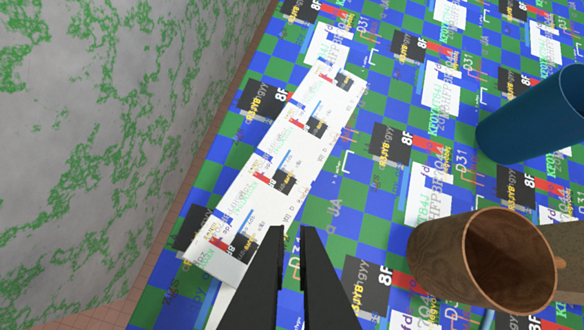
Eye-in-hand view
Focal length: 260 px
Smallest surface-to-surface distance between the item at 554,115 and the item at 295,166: 17.2cm
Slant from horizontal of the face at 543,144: 89 deg
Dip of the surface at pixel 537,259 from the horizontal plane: 90 deg
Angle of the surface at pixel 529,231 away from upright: 0 deg
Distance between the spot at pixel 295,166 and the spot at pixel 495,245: 21.3cm
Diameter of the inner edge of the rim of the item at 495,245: 7.4cm
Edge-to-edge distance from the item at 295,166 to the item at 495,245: 11.8cm
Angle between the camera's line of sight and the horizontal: 69 deg
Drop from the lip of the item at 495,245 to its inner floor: 7.4cm
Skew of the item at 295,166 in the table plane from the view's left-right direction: 61 deg
